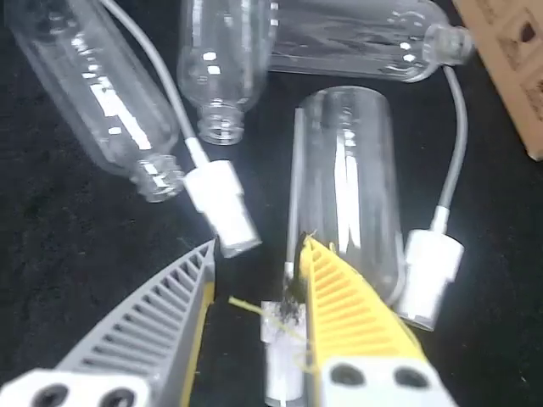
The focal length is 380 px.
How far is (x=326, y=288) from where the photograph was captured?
0.374 ft

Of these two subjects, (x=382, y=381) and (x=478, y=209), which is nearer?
(x=382, y=381)

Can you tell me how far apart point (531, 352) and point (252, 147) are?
0.604 ft

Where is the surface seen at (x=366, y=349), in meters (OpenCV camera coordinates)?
(0.022, 0.033, 0.089)

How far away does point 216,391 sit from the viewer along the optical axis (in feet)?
0.596

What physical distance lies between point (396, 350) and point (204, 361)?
0.412 feet

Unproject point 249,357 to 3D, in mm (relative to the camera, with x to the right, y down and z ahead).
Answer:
(-11, 74, 187)

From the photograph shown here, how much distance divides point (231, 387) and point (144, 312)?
0.102 m

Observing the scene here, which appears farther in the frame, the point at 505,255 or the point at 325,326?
the point at 505,255

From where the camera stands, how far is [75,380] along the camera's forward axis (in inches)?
2.83

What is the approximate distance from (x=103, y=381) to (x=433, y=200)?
0.654ft

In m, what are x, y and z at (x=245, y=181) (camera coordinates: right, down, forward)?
(-0.016, -0.015, 0.229)

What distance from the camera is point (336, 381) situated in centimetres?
7.8

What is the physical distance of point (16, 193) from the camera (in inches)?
9.14

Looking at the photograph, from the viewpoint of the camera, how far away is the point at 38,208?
22.8cm

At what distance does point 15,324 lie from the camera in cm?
19.9

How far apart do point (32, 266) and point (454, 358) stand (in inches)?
8.87

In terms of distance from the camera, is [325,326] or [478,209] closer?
[325,326]

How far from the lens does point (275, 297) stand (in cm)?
19.8

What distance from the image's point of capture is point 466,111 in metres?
0.252

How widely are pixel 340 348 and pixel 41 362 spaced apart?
17.0 cm
